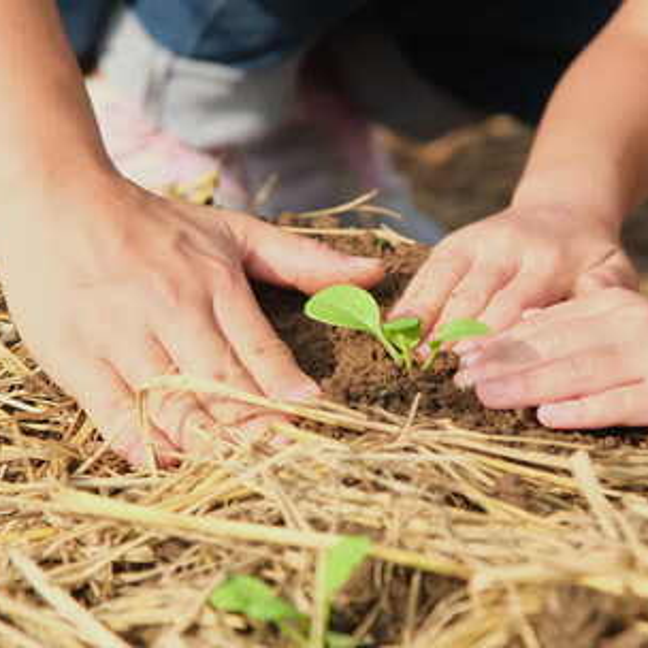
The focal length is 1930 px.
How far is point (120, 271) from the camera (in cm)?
81.2
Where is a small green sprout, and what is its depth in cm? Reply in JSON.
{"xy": [386, 333], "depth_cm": 79.9}
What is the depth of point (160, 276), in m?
0.81
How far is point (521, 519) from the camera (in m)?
0.71
